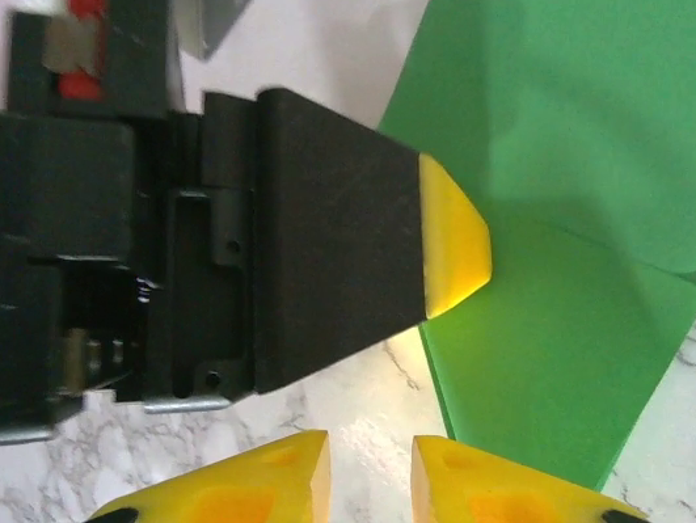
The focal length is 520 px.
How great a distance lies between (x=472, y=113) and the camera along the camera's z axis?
145 mm

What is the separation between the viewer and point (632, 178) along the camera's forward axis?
0.395 ft

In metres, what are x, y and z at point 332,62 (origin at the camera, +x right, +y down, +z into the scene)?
(-0.005, -0.068, 0.176)

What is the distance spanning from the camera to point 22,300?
0.07m

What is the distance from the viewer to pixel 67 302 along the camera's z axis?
7.1 cm

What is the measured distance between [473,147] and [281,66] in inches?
3.35

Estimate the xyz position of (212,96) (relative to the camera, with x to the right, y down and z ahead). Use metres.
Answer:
(-0.026, -0.032, 0.102)

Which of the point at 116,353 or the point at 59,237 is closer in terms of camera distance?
the point at 59,237

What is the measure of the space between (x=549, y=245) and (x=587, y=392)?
3.7 cm

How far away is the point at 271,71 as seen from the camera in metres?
0.19

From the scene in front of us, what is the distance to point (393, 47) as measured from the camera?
6.39 inches

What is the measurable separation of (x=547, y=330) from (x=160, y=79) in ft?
0.34

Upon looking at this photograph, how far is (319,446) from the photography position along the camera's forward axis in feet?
0.27

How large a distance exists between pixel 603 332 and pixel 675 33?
0.239 ft

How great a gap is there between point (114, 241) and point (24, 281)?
0.46 inches

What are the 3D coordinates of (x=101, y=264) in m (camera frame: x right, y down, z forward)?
(-0.033, 0.000, 0.071)

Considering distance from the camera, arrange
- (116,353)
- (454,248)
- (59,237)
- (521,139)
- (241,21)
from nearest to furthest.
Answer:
(59,237) → (116,353) → (454,248) → (521,139) → (241,21)

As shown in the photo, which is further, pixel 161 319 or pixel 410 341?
pixel 410 341

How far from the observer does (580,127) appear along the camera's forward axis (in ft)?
0.42

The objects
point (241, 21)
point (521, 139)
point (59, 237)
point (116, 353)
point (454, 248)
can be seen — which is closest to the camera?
point (59, 237)

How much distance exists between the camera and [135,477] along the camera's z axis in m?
0.21

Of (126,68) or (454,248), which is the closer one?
(126,68)

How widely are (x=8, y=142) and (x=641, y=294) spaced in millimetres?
125
